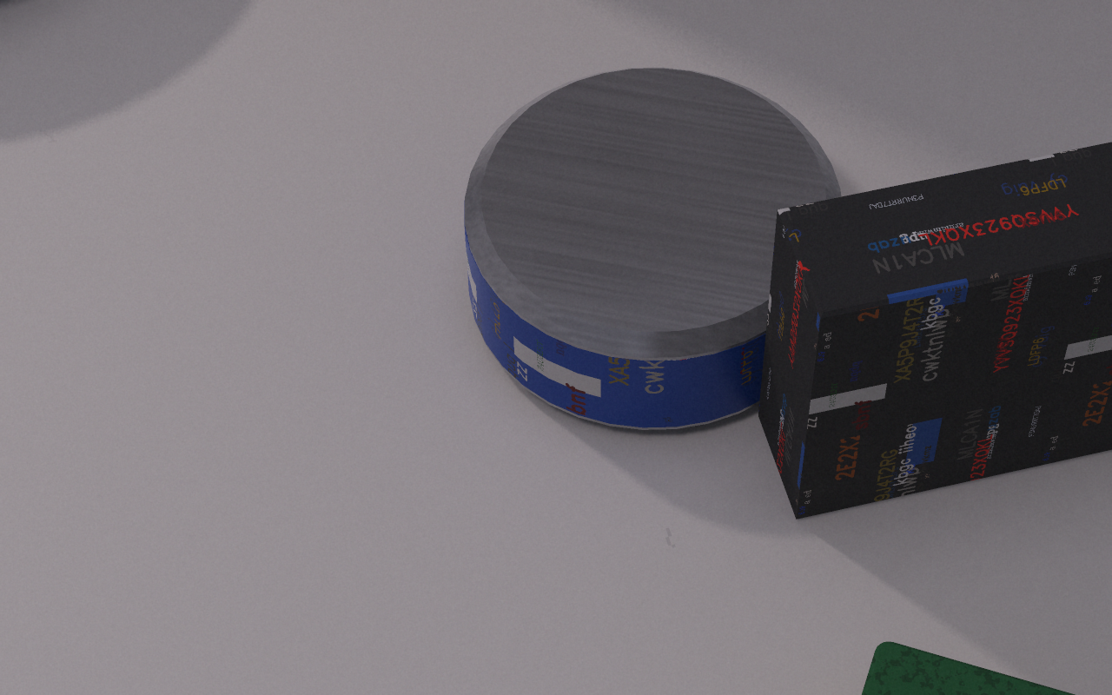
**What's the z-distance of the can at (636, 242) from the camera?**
Roughly 21.0 inches from the viewpoint.

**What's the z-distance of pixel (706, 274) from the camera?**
Roughly 20.8 inches from the viewpoint.

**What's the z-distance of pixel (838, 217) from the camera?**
Roughly 19.1 inches from the viewpoint.

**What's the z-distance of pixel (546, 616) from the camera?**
Roughly 20.4 inches from the viewpoint.

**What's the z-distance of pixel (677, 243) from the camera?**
Roughly 21.0 inches from the viewpoint.

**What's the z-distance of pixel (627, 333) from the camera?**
Roughly 20.4 inches from the viewpoint.

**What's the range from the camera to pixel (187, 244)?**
Pixel (187, 244) sits about 22.8 inches away.

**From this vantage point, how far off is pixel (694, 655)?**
It's 20.1 inches away.

